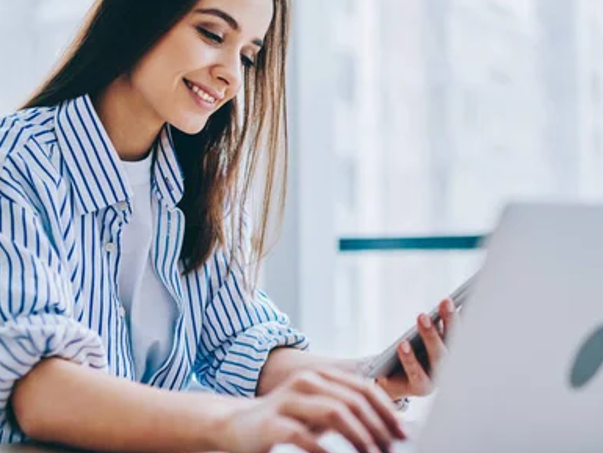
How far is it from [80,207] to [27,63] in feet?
5.86

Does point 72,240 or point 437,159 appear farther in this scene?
point 437,159

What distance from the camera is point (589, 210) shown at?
20.1 inches

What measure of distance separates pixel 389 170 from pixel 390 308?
556 millimetres

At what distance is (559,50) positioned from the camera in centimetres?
308

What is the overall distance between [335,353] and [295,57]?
112 cm

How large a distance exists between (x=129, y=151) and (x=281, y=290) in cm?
190

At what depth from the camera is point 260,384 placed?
1221 mm

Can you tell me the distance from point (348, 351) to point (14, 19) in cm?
170

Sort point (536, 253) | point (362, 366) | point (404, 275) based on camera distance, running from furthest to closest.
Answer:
point (404, 275) → point (362, 366) → point (536, 253)

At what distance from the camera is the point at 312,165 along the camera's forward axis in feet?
10.4

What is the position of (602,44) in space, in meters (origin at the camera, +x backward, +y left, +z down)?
(-2.91, -1.01, -0.61)

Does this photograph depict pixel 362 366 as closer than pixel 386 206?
Yes

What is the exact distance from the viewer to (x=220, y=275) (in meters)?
1.32

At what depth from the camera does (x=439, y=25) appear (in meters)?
3.29

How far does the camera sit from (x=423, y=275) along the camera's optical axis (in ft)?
10.3

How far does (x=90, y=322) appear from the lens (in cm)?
109

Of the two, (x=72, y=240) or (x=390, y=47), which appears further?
(x=390, y=47)

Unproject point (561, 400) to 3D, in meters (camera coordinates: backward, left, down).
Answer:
(-0.59, -0.18, 0.12)

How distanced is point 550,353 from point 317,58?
274cm

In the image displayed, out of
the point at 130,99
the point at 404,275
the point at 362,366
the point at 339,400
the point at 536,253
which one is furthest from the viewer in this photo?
the point at 404,275

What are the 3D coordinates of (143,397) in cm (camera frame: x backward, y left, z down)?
(-79, 15, 16)

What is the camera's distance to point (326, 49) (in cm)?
323
